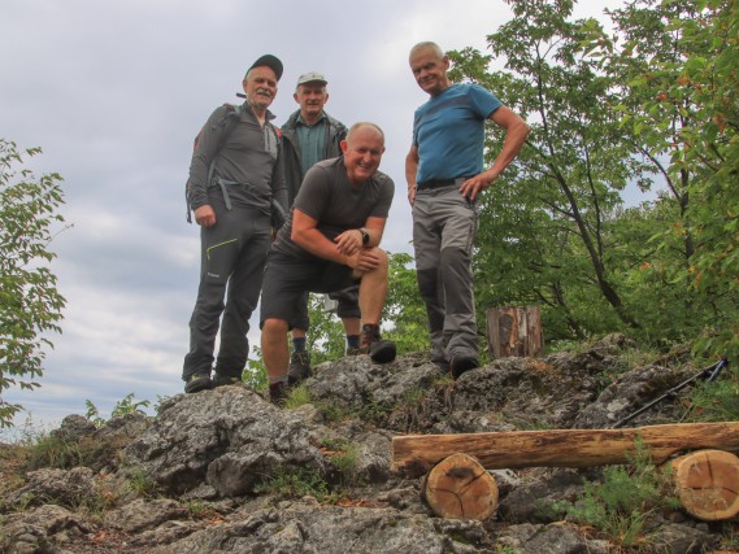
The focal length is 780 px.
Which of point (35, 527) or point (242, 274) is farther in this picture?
point (242, 274)

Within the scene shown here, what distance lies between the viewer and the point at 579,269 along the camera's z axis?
55.1 feet

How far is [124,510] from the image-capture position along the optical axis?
5174 millimetres

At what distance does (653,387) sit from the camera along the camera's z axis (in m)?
5.86

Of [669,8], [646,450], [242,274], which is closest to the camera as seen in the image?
[646,450]

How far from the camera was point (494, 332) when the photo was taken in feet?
25.5

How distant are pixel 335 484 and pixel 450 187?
2838mm

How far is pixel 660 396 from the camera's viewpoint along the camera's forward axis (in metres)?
5.60

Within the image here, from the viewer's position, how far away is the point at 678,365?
6500 millimetres

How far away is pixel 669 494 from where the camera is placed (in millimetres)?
4442

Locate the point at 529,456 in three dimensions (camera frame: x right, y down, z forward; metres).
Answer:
(0.94, 1.06, 4.63)

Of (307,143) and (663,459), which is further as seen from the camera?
(307,143)

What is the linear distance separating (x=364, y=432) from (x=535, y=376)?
1.56 m

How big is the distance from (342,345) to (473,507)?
17.3m

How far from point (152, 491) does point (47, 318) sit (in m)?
3.46

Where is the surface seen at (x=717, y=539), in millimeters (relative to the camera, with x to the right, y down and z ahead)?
(1877, 1415, 4259)

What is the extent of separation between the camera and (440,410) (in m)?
6.57

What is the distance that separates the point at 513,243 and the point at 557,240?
2.65 meters

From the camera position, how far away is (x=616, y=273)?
53.4ft

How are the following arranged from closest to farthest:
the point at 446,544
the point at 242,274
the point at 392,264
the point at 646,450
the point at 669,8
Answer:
1. the point at 446,544
2. the point at 646,450
3. the point at 242,274
4. the point at 669,8
5. the point at 392,264

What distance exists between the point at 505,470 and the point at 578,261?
1216cm

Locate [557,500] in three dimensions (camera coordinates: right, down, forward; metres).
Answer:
(1.13, 1.34, 4.70)

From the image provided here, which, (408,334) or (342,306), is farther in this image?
(408,334)
